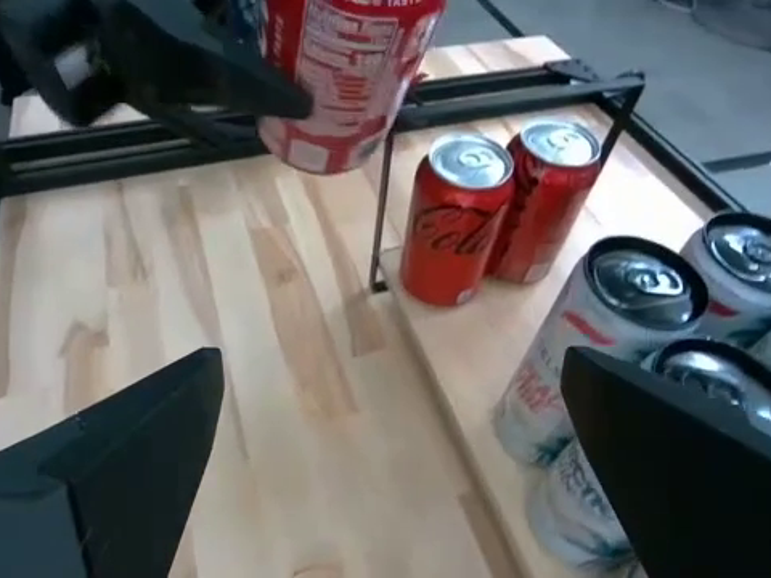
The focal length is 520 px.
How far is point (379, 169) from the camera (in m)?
0.591
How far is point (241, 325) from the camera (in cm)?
44.6
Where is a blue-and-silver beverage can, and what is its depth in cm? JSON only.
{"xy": [760, 265], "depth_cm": 24.2}
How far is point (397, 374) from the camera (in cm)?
42.3
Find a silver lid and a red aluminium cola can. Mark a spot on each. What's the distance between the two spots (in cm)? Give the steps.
Silver lid: at (471, 161), depth ≈ 33.0 cm
Red aluminium cola can: at (346, 45), depth ≈ 17.3 cm
Offset in the image plane ≈ 7.7 cm
Depth offset = 33.0 - 17.3 = 15.7 cm
Distance = √(offset in the image plane² + depth offset²) = √(7.7² + 15.7²) = 17.5 cm
